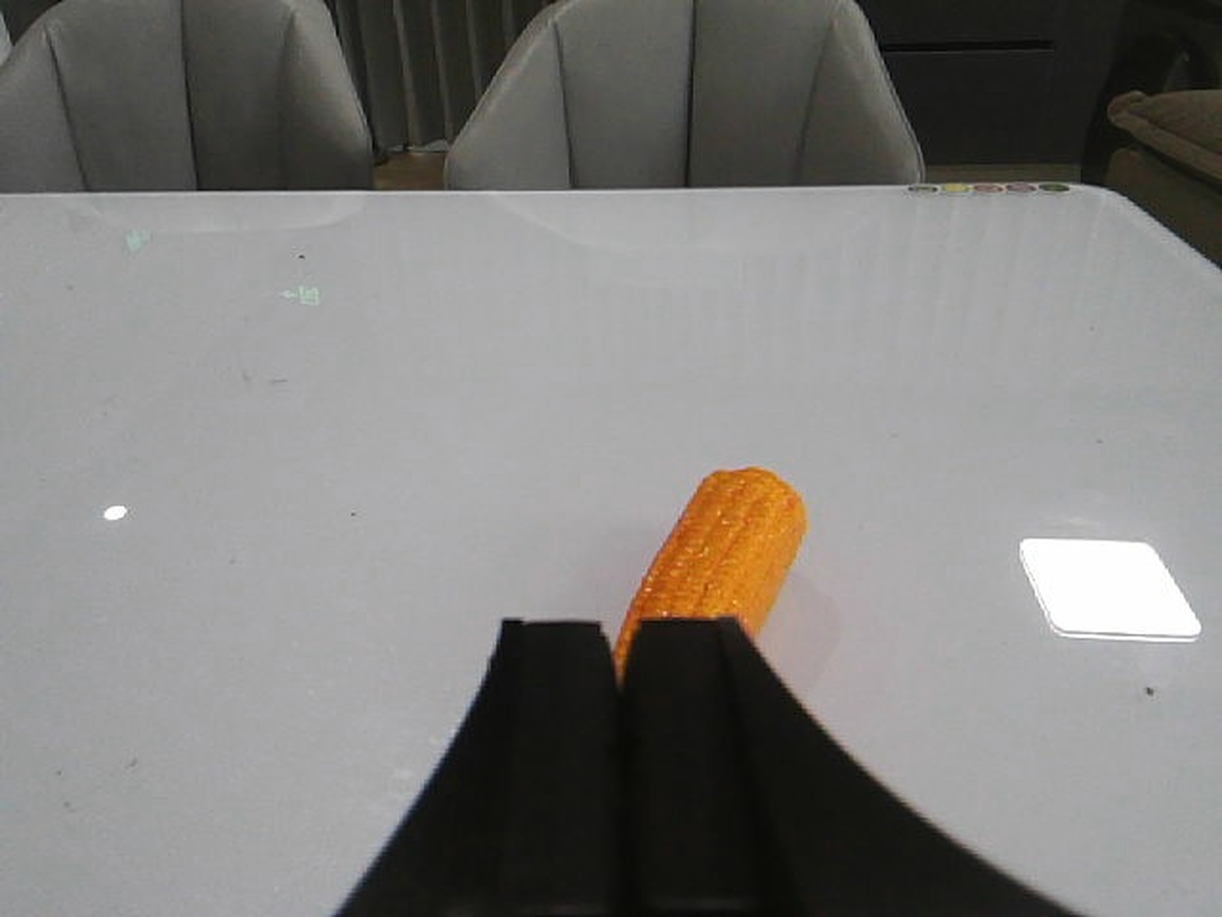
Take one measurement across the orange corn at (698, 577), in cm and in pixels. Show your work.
Real span ≈ 4.6 cm
Endpoints: (656, 556), (770, 613)
Apparent span = √((770 - 656)² + (613 - 556)²) = 127 px
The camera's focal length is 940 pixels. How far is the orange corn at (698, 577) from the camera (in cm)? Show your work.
Distance from the camera = focal length · real span / apparent span = 940 · 4.6 / 127 = 34.0 cm
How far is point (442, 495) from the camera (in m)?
0.45
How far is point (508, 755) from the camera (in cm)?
8.9
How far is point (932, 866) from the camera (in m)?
0.07
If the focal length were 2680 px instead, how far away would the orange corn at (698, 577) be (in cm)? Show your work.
Distance from the camera = focal length · real span / apparent span = 2680 · 4.6 / 127 = 97.1 cm
